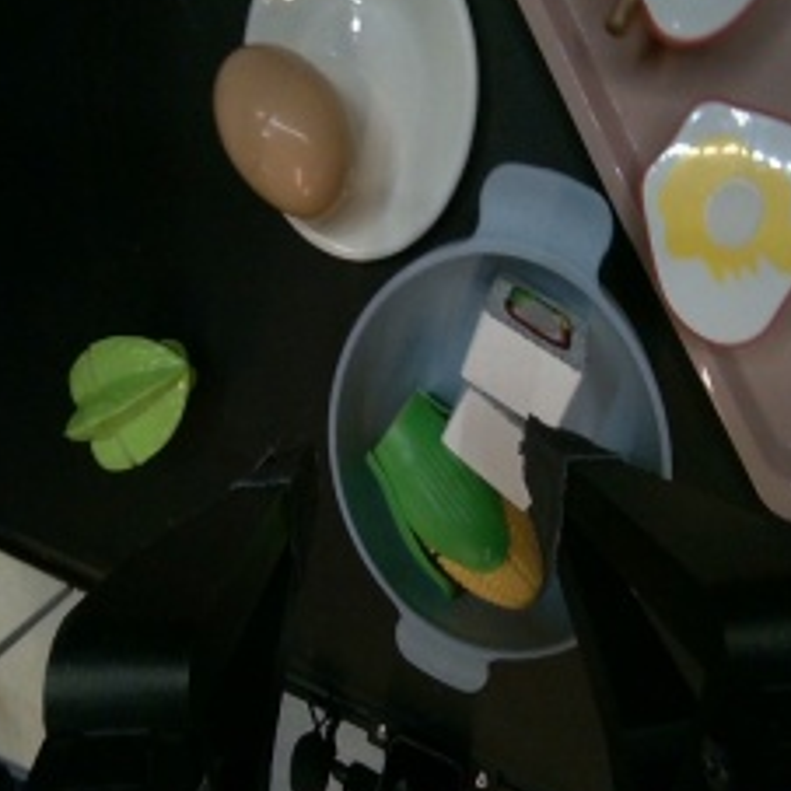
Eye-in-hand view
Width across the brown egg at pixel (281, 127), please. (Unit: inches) Around 1.8 in, I'd say.
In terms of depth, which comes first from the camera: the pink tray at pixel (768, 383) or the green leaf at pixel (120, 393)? The pink tray is in front.
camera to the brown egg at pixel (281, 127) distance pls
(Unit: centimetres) Looks like 21.2 cm.
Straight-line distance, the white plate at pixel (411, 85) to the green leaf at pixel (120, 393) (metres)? I'd say 0.194 m.
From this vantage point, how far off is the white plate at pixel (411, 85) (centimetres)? Its depth is about 22.7 cm.
